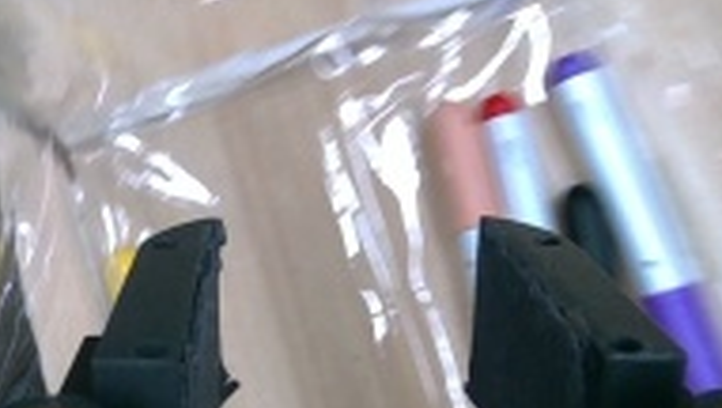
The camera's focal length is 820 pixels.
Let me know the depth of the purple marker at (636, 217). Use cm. The camera's distance to the purple marker at (636, 217) comes out to 28.7 centimetres.
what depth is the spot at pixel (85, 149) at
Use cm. The spot at pixel (85, 149) appears at a camera distance of 29.0 centimetres.
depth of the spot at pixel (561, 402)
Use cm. From where the picture was taken, the spot at pixel (561, 402) is about 8.0 centimetres away.
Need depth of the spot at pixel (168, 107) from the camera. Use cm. In camera coordinates, the spot at pixel (168, 107) has a depth of 29.3 centimetres.
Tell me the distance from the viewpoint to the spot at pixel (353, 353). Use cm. In camera coordinates, the spot at pixel (353, 353) has a depth of 28.2 centimetres.
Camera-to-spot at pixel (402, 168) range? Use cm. The spot at pixel (402, 168) lies at roughly 29.9 centimetres from the camera.
